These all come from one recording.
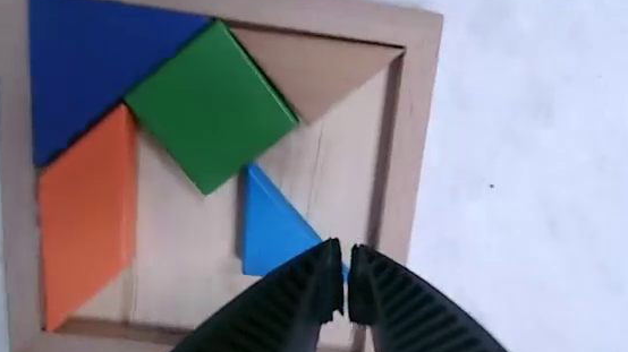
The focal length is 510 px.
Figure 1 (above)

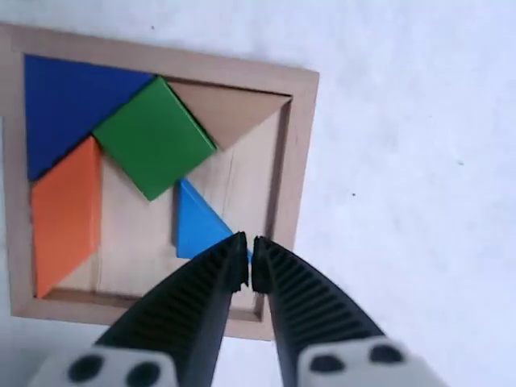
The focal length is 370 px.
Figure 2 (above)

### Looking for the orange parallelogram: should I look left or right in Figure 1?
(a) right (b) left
b

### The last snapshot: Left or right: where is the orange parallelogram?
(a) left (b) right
a

